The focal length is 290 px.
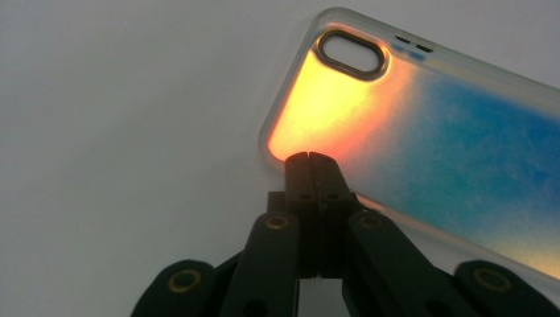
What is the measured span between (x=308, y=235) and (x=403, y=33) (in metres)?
0.104

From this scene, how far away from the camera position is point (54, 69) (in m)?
0.131

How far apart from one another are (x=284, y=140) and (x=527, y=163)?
0.328 feet

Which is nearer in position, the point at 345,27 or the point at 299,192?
the point at 299,192

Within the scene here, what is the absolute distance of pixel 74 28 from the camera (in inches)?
5.28

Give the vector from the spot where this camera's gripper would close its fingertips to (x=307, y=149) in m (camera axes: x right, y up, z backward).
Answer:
(0.002, 0.011, -0.007)

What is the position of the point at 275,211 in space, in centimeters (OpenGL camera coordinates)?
(-0.1, -1.4, -7.7)

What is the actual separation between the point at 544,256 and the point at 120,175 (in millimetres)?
173

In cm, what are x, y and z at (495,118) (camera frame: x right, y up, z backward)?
(9.1, 1.7, -12.0)

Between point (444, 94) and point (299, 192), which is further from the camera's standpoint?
point (444, 94)

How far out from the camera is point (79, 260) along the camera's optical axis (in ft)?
0.380

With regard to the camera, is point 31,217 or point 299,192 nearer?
point 299,192

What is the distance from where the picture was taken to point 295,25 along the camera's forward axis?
0.430 ft

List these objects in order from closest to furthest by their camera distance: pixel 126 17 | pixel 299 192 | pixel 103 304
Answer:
1. pixel 299 192
2. pixel 103 304
3. pixel 126 17

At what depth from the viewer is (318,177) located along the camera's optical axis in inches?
3.38

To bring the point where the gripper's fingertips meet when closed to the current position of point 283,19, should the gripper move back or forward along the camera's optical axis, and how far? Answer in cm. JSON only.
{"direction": "forward", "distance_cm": 1.9}

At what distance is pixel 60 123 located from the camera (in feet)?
0.414

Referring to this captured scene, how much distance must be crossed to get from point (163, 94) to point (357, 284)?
10.9cm

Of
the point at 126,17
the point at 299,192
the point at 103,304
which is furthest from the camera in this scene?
the point at 126,17

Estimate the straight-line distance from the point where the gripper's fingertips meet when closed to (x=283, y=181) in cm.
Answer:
0.9

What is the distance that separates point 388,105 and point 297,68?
0.043 metres

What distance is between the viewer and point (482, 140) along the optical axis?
119 mm

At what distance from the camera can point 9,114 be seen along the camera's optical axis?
0.418 ft

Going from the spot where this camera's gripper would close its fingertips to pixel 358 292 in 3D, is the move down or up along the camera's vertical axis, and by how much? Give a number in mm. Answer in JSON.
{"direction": "down", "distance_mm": 25}

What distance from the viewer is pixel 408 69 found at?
12.5 centimetres

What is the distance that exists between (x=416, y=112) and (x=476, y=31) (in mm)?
49

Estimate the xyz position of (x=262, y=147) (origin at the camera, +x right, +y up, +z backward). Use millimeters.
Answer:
(-8, 5, -122)
